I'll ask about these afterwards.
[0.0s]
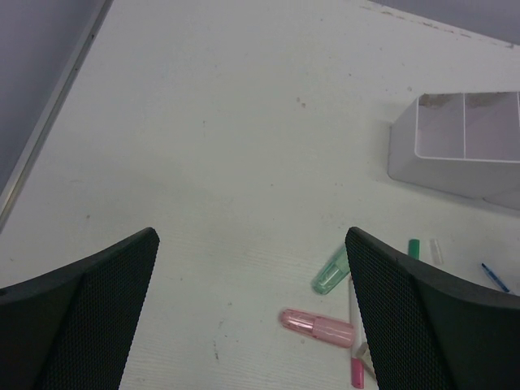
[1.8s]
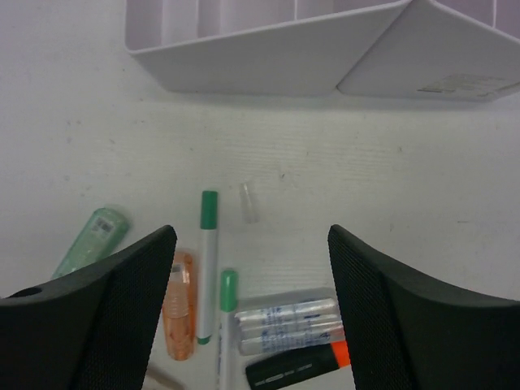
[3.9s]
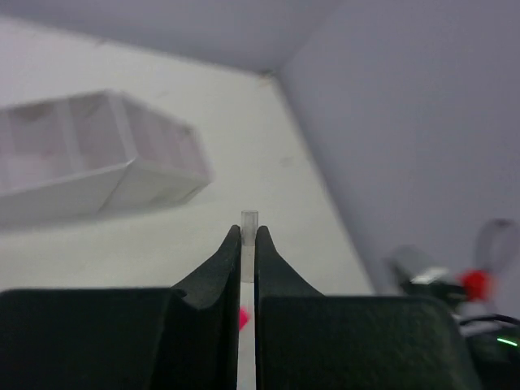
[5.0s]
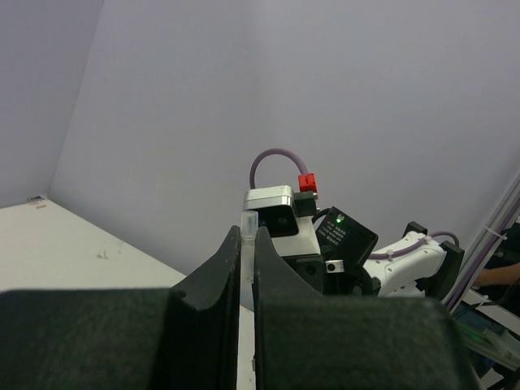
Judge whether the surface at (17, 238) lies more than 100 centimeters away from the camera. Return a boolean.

false

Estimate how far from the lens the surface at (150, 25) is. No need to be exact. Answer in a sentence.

The distance from the camera to the surface at (150, 25) comes out to 76 centimeters.

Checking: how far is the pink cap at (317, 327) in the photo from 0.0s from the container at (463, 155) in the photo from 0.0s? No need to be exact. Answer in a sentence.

The straight-line distance between the pink cap at (317, 327) in the photo from 0.0s and the container at (463, 155) in the photo from 0.0s is 26 centimeters.

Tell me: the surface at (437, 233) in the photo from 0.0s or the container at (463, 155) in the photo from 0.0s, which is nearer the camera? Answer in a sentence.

Between the surface at (437, 233) in the photo from 0.0s and the container at (463, 155) in the photo from 0.0s, the one more in the foreground is the container at (463, 155) in the photo from 0.0s.

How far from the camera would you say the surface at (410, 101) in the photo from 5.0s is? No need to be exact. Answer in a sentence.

The picture puts the surface at (410, 101) in the photo from 5.0s at a depth of 67 centimeters.

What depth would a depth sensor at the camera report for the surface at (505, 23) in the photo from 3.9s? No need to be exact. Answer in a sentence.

From the lens, the surface at (505, 23) in the photo from 3.9s is about 54 centimeters away.

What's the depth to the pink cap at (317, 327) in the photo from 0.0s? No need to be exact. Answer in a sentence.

The camera sees the pink cap at (317, 327) in the photo from 0.0s at a depth of 35 centimeters.

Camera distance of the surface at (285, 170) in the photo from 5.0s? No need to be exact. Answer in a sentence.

Looking through the camera, the surface at (285, 170) in the photo from 5.0s is about 75 centimeters away.

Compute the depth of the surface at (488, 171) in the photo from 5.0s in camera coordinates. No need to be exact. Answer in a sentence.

The surface at (488, 171) in the photo from 5.0s has a depth from the camera of 66 centimeters.

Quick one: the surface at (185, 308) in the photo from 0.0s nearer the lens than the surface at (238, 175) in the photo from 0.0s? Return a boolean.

true

